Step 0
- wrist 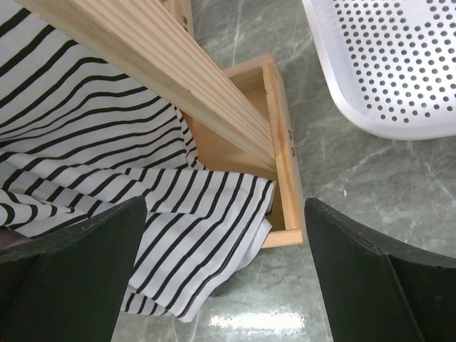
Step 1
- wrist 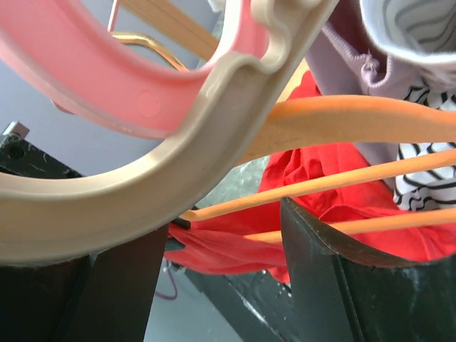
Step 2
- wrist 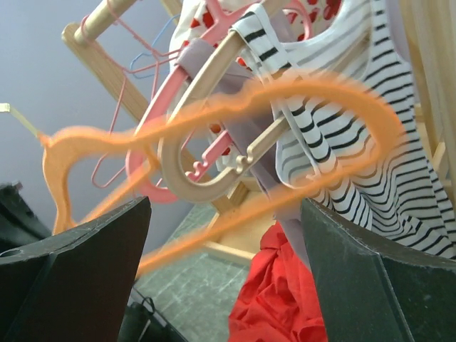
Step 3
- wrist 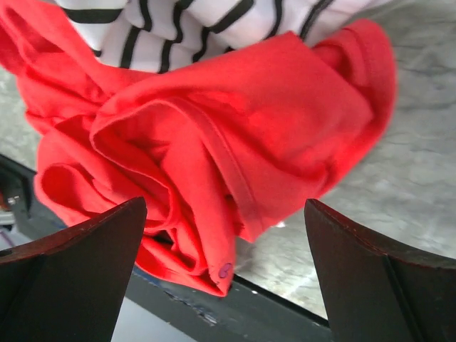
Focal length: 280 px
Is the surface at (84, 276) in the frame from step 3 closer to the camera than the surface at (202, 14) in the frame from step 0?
Yes.
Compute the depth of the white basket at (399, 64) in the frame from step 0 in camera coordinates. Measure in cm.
33.5
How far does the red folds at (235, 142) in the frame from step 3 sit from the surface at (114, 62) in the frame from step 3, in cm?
6.9
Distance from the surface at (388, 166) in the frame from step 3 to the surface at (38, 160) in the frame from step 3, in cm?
27.5
